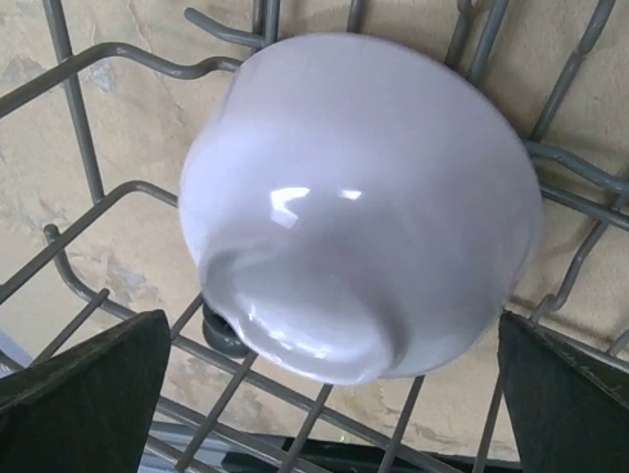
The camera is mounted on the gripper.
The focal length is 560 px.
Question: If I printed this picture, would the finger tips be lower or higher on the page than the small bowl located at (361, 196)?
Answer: Lower

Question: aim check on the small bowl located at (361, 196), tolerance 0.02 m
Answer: No

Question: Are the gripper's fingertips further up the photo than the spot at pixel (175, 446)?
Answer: Yes

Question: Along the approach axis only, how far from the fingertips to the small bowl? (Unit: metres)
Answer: 0.006

